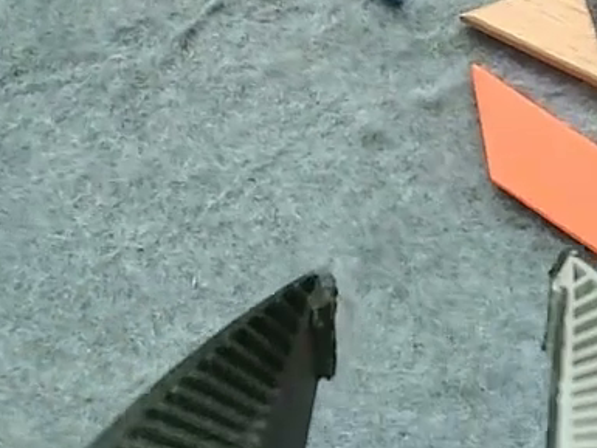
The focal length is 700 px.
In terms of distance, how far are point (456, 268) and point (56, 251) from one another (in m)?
0.13

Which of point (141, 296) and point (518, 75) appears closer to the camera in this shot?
point (518, 75)

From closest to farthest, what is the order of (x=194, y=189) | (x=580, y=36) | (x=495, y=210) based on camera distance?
(x=580, y=36) → (x=495, y=210) → (x=194, y=189)

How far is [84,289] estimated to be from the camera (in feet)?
0.81

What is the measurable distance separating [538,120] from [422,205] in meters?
0.04

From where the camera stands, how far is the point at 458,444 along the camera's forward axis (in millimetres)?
218

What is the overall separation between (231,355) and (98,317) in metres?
0.15

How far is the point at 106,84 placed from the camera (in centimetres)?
23.6

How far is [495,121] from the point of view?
0.642 feet

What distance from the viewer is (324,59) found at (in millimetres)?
216

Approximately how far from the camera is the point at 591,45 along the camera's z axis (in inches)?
7.34

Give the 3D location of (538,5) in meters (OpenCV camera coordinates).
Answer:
(0.068, -0.062, 0.189)

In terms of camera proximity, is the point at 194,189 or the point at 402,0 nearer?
the point at 402,0

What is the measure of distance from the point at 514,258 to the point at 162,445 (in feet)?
0.47

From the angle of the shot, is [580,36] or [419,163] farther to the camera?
[419,163]

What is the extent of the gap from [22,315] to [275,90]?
11.7 centimetres

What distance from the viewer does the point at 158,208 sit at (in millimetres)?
236

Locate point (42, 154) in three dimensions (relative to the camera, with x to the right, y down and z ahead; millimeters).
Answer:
(-85, -24, 245)

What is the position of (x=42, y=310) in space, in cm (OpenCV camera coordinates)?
(-8.6, 2.9, 25.1)

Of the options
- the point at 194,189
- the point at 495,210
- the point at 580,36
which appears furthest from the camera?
the point at 194,189

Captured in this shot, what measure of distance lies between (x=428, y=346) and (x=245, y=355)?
0.12 meters

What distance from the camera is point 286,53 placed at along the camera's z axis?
8.62 inches

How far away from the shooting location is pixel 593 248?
0.19 m
